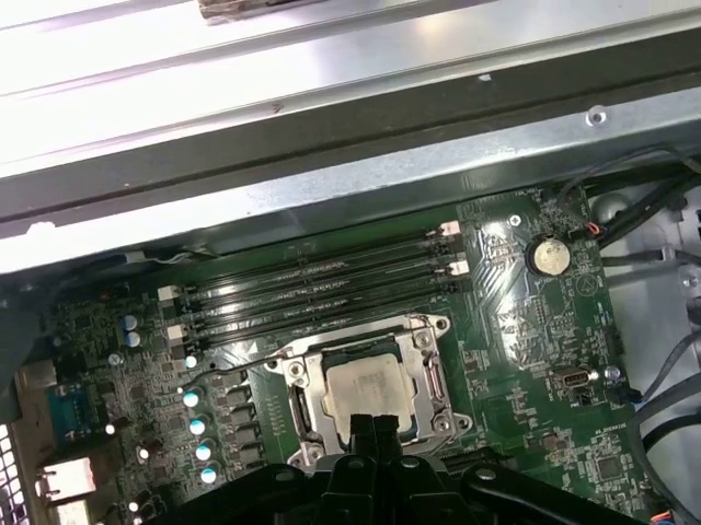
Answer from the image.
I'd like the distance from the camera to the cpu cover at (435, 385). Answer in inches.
9.1 in
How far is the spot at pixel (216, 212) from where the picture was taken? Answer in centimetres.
8.7 cm
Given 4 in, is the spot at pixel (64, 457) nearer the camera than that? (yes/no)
No
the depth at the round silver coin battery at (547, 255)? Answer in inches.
9.2 in
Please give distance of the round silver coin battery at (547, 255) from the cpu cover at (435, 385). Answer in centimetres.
9.2 cm
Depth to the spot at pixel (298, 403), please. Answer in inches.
9.1 in
